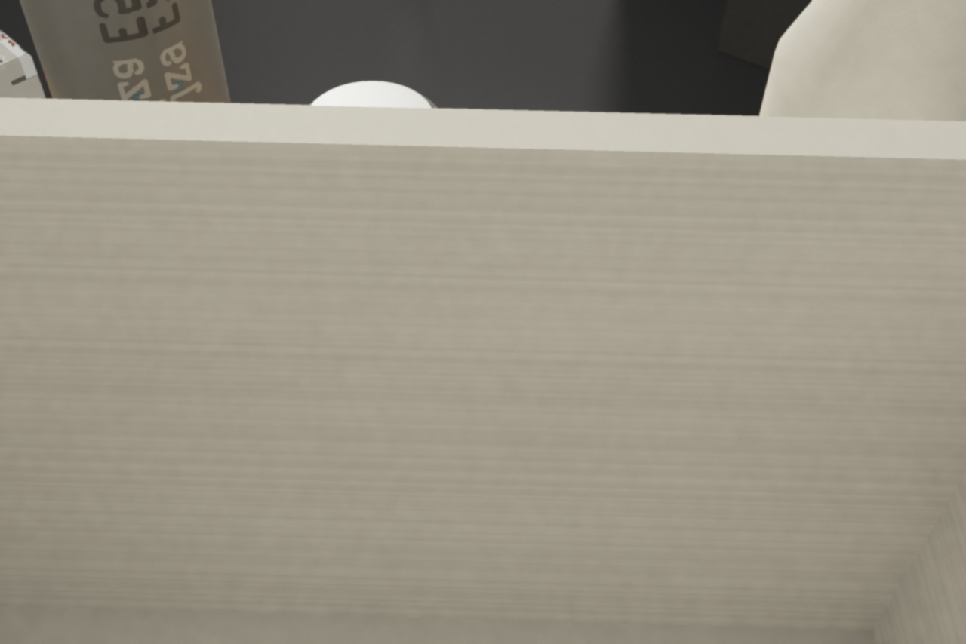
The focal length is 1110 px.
The camera is separated from the spot at pixel <919, 312> by 27.6 cm.
From where the picture was taken, the spot at pixel <735, 627> is about 40.1 cm away.
The distance between the lens and the spot at pixel <724, 271> is 26.6 cm.
The camera is separated from the spot at pixel <742, 570> by 37.1 cm.
Relative to the camera, the spot at pixel <958, 457> sits at a depth of 32.0 cm.
distance from the spot at pixel <919, 312> to the spot at pixel <958, 457> is roughly 6.8 cm
